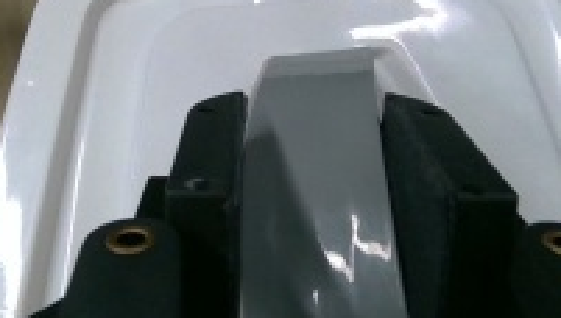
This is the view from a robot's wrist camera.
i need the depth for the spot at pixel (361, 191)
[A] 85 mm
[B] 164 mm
A
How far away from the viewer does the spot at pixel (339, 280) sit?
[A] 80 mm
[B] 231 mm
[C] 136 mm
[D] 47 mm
A
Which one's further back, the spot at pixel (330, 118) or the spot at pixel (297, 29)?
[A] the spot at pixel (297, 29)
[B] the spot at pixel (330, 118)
A
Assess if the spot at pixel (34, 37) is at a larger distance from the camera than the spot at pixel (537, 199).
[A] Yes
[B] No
A
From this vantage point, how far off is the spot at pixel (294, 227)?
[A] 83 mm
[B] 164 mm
A
